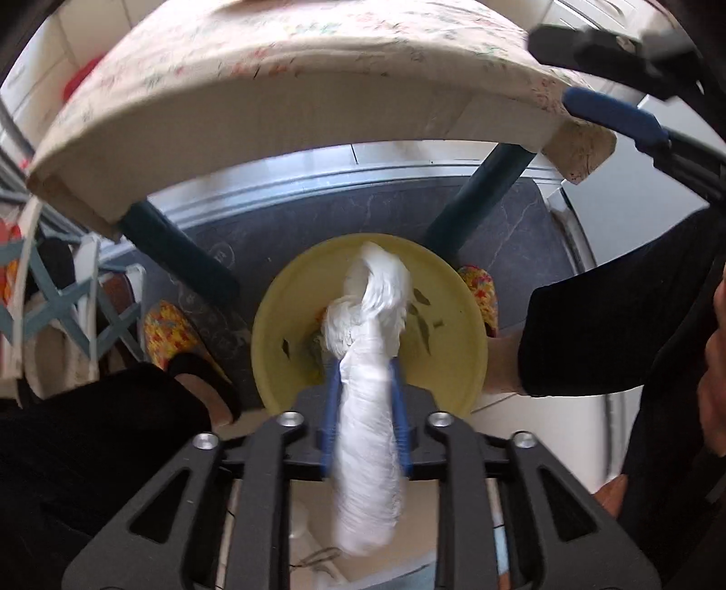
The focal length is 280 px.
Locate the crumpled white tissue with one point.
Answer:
(370,318)

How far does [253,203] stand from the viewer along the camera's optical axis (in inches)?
21.47

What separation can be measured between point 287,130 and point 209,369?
36.7cm

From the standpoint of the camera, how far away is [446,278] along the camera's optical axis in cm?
27.3

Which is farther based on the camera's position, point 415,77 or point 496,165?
point 496,165

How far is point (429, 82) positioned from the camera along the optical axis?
0.13 metres

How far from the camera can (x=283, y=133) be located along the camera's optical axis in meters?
0.16

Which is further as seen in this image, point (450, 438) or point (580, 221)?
point (580, 221)

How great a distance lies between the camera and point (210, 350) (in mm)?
458

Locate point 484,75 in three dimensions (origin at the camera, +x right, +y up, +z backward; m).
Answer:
(0.082, 0.146, -0.129)

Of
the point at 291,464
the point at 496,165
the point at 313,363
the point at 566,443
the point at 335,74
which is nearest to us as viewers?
the point at 291,464

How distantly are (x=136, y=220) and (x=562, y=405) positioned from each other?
0.83 meters

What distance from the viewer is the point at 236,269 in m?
0.51

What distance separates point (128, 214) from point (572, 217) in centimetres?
85.0

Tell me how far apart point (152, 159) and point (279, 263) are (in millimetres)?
390

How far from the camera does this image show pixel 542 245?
598 millimetres

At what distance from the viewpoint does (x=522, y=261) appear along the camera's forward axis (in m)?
0.58

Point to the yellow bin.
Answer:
(458, 318)

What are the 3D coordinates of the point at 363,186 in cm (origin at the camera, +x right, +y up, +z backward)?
(0.5, 23.9, -58.2)
